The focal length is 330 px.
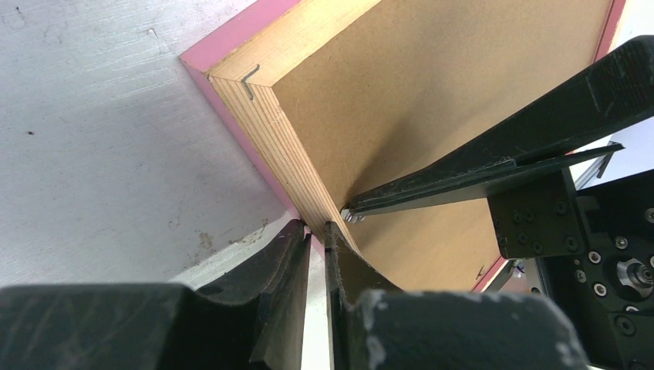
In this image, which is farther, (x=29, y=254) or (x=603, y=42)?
(x=603, y=42)

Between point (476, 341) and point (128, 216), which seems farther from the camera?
point (128, 216)

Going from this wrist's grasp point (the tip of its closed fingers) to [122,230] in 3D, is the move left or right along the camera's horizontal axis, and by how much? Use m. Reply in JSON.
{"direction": "left", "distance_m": 0.062}

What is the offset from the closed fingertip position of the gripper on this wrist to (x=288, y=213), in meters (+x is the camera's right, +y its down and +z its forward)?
(-0.012, -0.005, 0.009)

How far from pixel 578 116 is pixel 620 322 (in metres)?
0.081

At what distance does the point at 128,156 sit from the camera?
101mm

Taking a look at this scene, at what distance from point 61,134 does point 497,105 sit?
0.237 m

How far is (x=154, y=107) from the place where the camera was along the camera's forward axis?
0.327 feet

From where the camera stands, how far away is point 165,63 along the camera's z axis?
9.6cm

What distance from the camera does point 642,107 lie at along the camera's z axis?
0.315 feet

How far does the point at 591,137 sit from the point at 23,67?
162 mm

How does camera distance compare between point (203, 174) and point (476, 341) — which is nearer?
point (476, 341)

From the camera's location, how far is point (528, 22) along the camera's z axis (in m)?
0.205

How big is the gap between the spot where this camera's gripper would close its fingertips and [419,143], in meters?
0.081

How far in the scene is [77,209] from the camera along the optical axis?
0.323ft

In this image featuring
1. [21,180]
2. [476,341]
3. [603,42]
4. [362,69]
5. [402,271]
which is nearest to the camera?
[476,341]

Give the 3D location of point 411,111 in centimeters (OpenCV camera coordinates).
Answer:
(4.4, -3.9, 16.8)

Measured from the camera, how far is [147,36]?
0.090 meters

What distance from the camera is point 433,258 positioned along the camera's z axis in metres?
0.284

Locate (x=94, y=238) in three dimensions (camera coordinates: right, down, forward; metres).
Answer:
(-0.074, 0.016, 0.105)

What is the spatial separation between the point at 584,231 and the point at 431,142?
0.088 meters

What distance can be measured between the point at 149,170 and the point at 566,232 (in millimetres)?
162

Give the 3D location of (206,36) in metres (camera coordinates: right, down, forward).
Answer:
(-0.036, -0.046, 0.100)

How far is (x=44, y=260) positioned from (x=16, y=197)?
22 millimetres

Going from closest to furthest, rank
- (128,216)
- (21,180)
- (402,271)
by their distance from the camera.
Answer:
(21,180)
(128,216)
(402,271)

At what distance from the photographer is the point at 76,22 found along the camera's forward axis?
0.262 feet

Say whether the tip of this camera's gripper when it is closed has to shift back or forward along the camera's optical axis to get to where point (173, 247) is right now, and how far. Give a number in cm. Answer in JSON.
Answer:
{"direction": "back", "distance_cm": 2.3}
